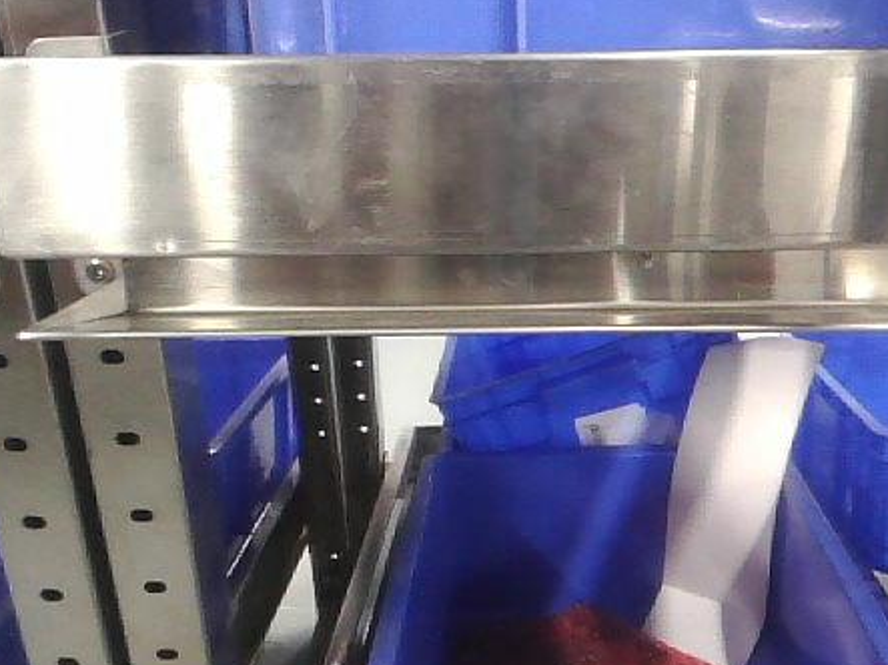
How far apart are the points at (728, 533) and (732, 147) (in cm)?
64.9
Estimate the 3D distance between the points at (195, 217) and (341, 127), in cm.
6.2
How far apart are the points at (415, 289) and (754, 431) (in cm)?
59.8
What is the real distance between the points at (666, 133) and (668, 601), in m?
0.719
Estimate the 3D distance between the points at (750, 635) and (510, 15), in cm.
73.5
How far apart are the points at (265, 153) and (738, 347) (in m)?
0.689
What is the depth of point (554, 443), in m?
1.004
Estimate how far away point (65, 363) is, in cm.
52.1
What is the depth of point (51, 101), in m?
0.342
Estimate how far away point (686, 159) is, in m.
0.343
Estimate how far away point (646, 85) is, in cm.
33.9
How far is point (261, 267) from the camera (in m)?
0.386
